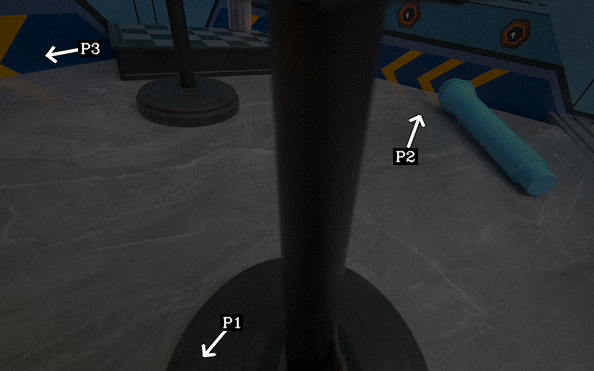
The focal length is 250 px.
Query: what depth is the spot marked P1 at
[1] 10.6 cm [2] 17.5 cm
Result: [1]
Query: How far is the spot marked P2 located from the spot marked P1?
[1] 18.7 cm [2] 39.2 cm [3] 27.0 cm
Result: [2]
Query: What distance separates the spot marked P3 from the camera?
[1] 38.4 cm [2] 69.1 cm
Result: [1]
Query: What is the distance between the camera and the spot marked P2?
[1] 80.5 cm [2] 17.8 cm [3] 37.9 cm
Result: [3]
